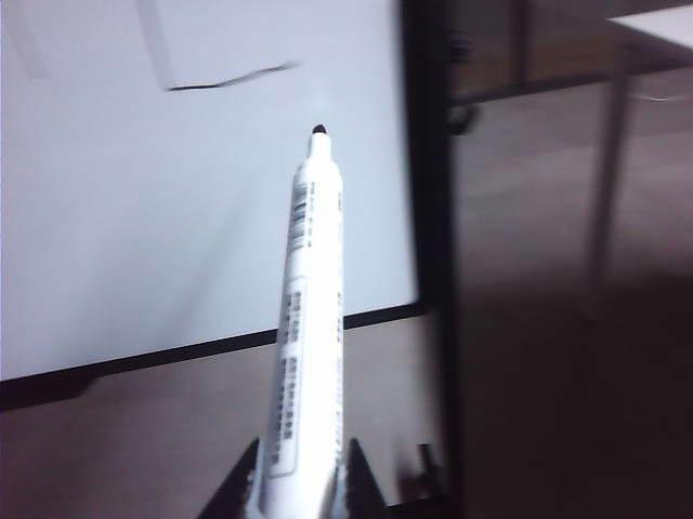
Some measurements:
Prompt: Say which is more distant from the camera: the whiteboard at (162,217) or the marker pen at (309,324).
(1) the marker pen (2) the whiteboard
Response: 2

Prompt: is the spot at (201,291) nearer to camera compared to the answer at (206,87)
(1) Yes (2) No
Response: 2

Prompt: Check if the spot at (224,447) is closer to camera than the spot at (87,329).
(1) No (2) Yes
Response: 1

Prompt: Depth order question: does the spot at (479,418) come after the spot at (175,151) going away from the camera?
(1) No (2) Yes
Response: 2

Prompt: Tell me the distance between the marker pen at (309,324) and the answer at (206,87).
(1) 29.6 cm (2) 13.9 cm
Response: 1

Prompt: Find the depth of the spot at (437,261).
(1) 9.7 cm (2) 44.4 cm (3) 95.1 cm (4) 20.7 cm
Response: 2

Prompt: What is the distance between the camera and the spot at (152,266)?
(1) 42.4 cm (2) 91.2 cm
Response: 1

